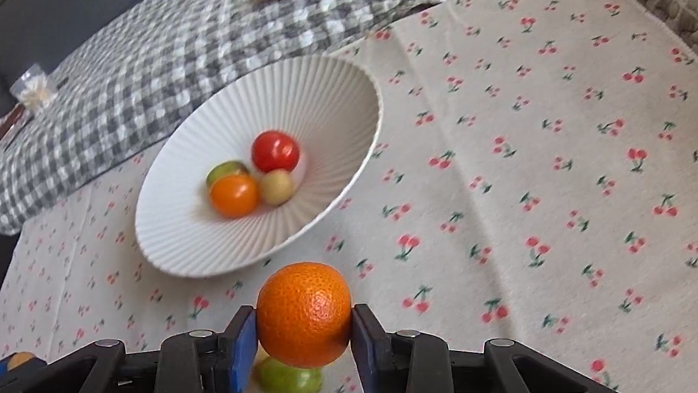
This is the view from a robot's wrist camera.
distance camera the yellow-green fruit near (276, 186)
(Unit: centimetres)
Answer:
30.0cm
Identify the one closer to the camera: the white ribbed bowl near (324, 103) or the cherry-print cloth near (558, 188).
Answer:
the cherry-print cloth
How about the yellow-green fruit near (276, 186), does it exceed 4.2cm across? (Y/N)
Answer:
N
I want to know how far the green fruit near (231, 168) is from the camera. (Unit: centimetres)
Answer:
33.1cm
